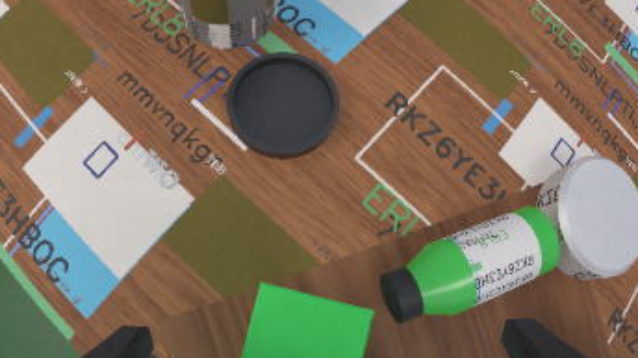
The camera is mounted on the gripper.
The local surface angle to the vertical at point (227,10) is 0 deg.
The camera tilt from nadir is 17 deg.
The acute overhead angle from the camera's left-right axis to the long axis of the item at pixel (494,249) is 19 deg.
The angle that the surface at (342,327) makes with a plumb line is 90 deg.
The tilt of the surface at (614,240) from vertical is 90 deg.
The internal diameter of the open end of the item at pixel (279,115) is 6cm.
